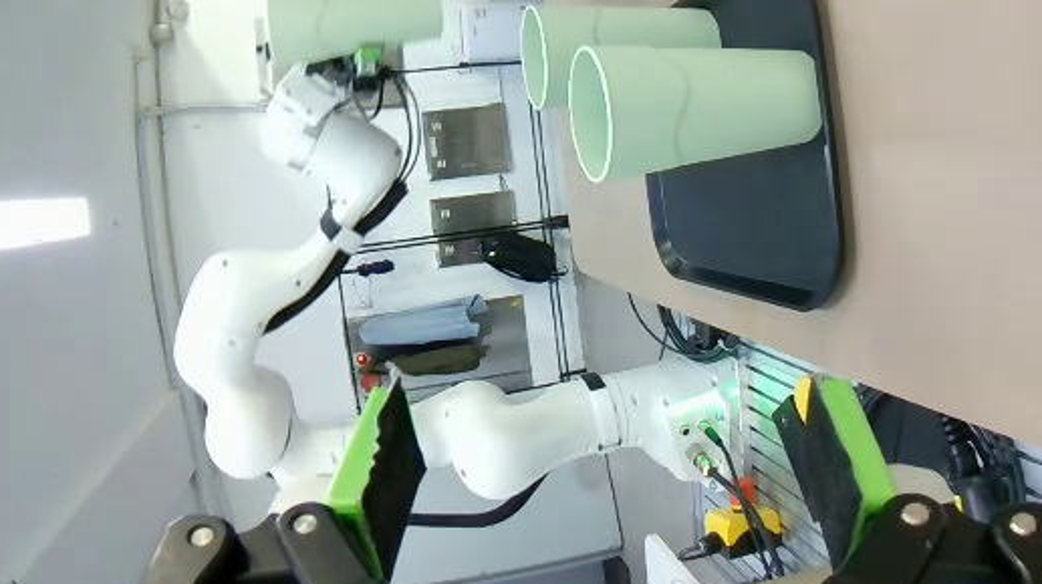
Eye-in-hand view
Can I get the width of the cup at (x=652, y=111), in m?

Approximately 0.070m.

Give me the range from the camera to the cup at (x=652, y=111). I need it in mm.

Estimated at 428mm.

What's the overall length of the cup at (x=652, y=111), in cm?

Around 16.9cm, longest side.

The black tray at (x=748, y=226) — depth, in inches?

23.9in.

